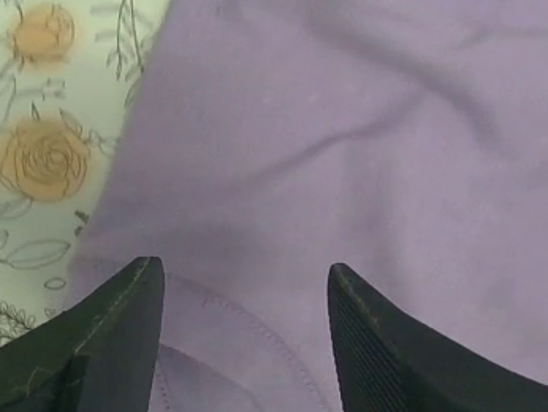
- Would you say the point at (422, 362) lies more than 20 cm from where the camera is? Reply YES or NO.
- NO
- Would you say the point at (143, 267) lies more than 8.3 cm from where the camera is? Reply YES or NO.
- YES
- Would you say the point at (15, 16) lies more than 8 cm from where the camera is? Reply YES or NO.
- YES
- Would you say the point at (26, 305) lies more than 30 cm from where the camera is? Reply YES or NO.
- NO
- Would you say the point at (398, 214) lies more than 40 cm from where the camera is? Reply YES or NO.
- NO
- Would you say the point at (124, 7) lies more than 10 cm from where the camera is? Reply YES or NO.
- YES
